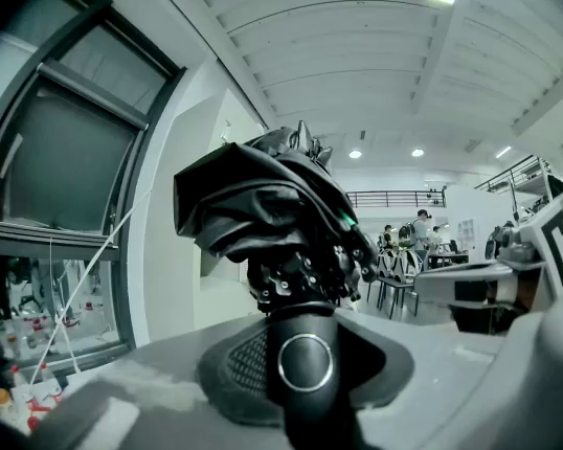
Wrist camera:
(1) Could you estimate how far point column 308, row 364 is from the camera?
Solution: 68 mm
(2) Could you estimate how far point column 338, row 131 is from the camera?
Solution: 1973 mm
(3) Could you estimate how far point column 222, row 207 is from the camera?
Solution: 84 mm
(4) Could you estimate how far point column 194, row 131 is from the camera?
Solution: 604 mm
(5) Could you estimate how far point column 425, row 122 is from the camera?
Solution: 1428 mm
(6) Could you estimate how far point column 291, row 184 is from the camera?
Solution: 87 mm
